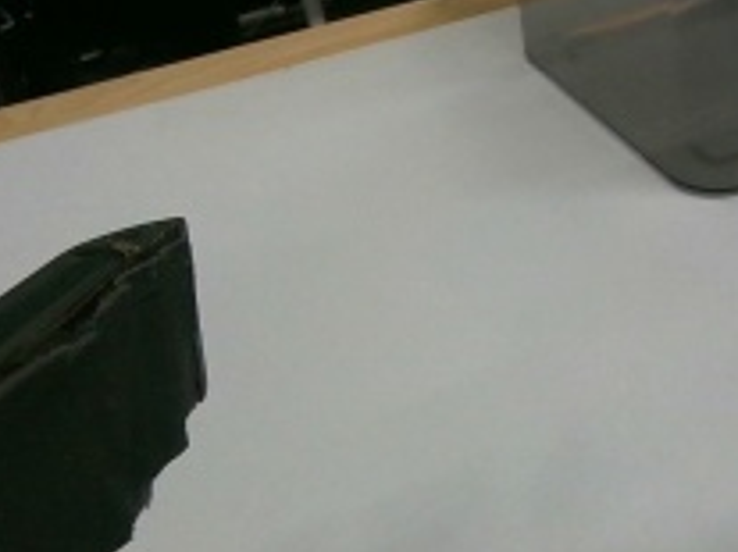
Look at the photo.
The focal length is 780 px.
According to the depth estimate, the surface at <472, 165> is 0.317 meters from the camera.
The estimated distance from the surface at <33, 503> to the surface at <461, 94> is 0.321 meters.
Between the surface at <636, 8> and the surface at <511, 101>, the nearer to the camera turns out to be the surface at <636, 8>.
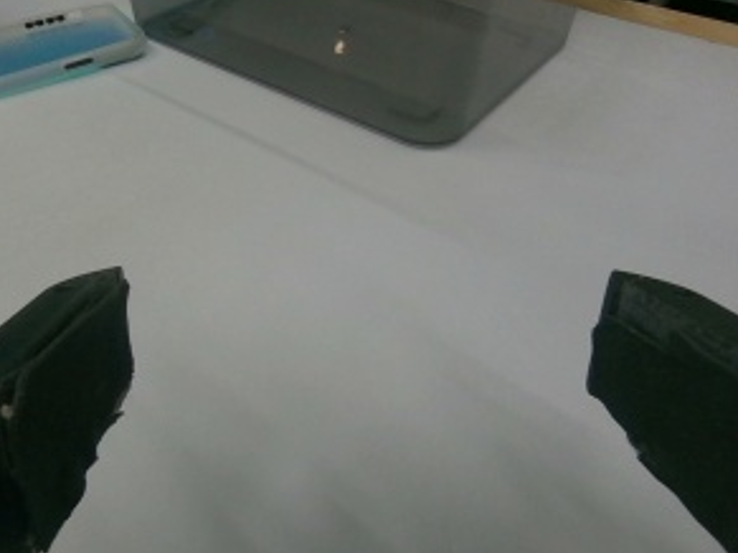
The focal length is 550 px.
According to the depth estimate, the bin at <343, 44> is 0.243 meters from the camera.
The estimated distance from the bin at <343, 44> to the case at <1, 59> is 0.209 meters.
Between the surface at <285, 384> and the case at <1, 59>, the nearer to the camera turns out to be the surface at <285, 384>.
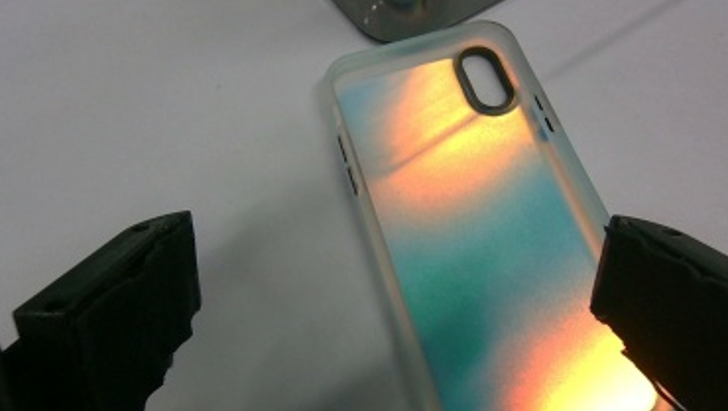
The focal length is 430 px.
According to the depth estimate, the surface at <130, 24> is 0.183 meters from the camera.
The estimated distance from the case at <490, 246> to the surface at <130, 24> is 0.175 meters.
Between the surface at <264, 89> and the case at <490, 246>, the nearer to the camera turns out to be the case at <490, 246>.
